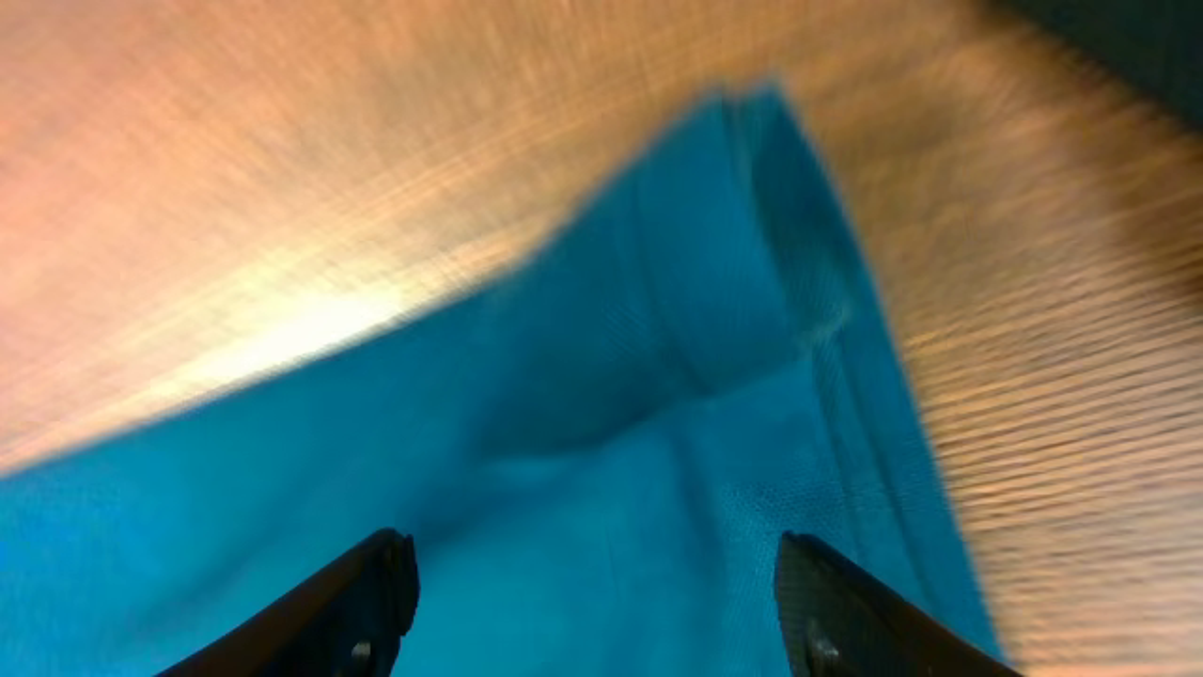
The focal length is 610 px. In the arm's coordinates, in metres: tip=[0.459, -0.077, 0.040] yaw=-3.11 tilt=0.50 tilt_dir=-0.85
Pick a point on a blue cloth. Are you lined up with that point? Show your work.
Blue cloth: at (636, 412)
Where the gripper would land: (667, 475)
Error right in the picture ≈ -0.008 m
Error up in the picture ≈ 0.014 m
Picture right, in the arm's axes = (cos(yaw), sin(yaw)) = (cos(-3.11), sin(-3.11)) = (-1.000, -0.032)
Picture up, in the arm's axes = (-sin(yaw), cos(yaw)) = (0.032, -1.000)
Move = error right × picture right + error up × picture up = -0.008 × (-1.000, -0.032) + 0.014 × (0.032, -1.000) = (0.008, -0.014) m
New position = tip + move = (0.459, -0.077) + (0.008, -0.014) = (0.467, -0.091) m
Distance to move = √(0.008² + (-0.014)²) = 0.016 m
Lined up (within 0.02 m)? 0.016 < 0.02, so yes
